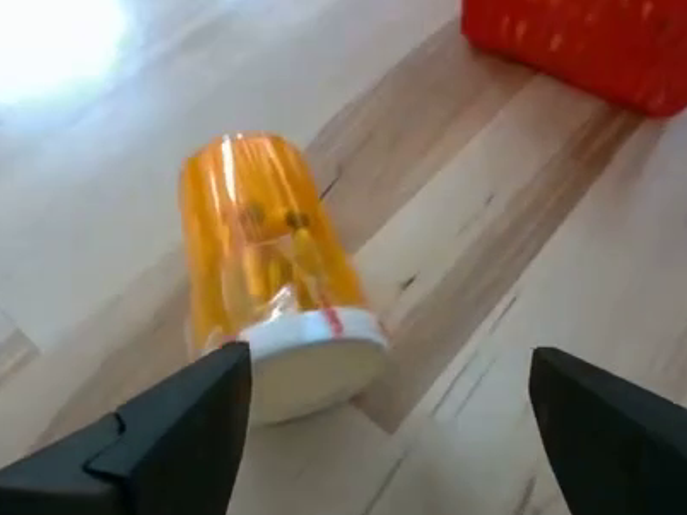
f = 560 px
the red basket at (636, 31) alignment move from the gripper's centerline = Right by 9 cm; up by 7 cm.
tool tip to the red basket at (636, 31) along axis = 10 cm.
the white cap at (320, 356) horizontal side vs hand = Left.
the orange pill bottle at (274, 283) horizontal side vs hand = Left.
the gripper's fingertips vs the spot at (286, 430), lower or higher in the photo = Higher.
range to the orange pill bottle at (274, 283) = 13 cm.
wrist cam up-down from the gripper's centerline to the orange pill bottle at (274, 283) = Up by 1 cm.
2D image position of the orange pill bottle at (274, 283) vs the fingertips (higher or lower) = Higher.
